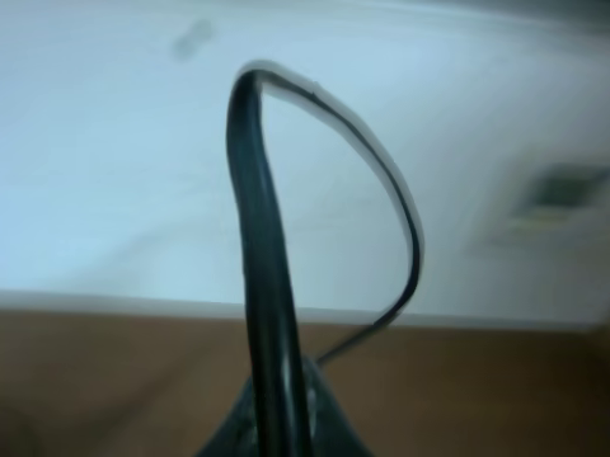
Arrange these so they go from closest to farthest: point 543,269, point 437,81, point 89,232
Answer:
point 437,81, point 89,232, point 543,269

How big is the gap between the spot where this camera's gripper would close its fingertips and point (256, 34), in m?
0.351

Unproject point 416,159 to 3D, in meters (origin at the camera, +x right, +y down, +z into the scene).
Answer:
(0.119, -0.074, 0.447)

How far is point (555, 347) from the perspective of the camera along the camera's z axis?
0.553m

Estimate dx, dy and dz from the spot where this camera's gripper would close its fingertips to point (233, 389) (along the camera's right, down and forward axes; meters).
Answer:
(-0.073, 0.137, 0.342)

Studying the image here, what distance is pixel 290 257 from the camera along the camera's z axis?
1.689 ft

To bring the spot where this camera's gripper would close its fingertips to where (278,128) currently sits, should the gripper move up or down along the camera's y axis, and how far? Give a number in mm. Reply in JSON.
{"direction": "up", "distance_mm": 137}

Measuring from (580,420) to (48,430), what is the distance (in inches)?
21.67

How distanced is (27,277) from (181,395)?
272 mm

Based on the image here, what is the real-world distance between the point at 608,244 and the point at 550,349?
0.151m

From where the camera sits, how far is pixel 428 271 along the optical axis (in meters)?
0.534

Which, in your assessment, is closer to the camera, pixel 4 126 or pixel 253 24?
pixel 253 24

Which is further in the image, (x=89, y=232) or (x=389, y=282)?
(x=389, y=282)

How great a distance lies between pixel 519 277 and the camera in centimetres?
54.4

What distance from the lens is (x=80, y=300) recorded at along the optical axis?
509 mm

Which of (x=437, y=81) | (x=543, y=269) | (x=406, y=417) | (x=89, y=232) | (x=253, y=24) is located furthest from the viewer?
(x=543, y=269)

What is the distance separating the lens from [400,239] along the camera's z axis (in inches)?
19.86

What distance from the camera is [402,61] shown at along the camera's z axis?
0.389 meters

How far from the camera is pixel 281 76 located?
393mm

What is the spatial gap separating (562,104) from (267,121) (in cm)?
29.4

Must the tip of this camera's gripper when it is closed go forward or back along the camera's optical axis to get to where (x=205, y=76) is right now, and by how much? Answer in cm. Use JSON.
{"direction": "forward", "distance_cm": 29.6}

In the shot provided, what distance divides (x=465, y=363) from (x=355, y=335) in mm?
137

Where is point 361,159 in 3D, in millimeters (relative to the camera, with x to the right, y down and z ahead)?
(60, -74, 445)

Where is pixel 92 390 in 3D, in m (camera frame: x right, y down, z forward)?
(-0.218, 0.166, 0.413)

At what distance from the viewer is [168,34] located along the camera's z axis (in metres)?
0.369

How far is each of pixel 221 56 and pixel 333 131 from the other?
5.17 inches
